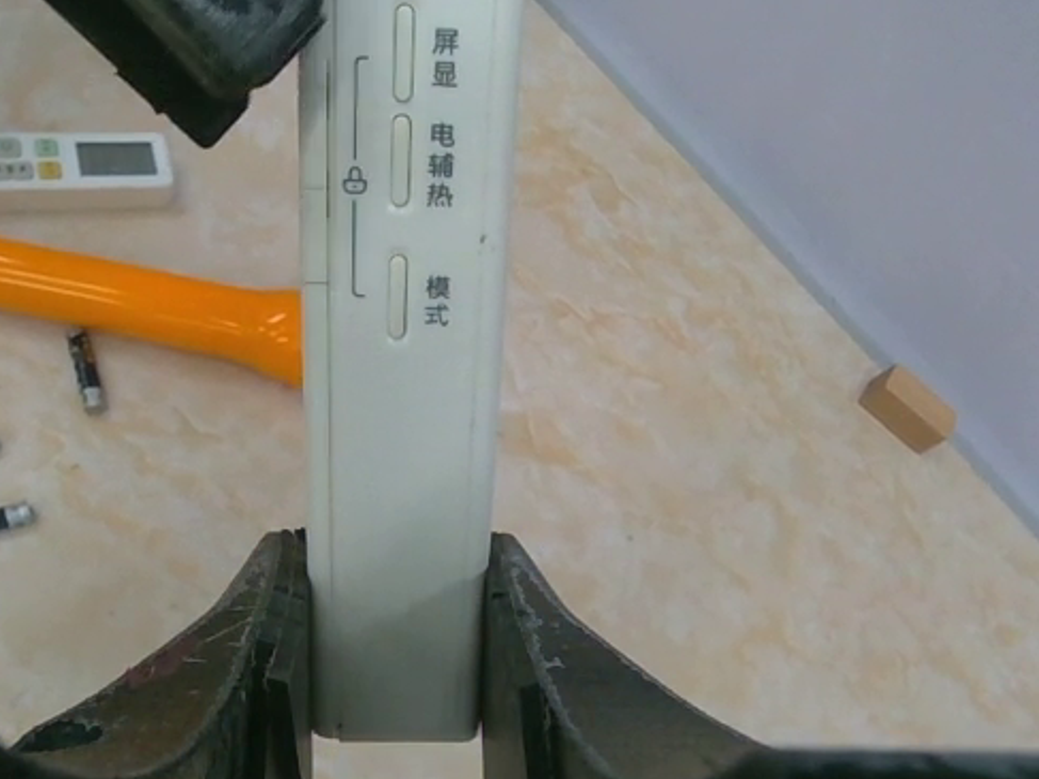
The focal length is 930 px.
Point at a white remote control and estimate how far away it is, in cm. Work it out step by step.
Pixel: (7, 171)
Endpoints: (6, 133), (6, 212)
Apparent size = 212 − 133 = 79 px
Actual size ≈ 3.9 cm
Depth = focal length × actual size / apparent size = 930 × 3.9 / 79 = 45.9 cm
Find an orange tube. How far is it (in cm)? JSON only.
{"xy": [220, 321], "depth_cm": 42.7}
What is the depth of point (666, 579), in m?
0.485
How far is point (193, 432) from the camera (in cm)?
43.7
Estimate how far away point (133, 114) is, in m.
0.506
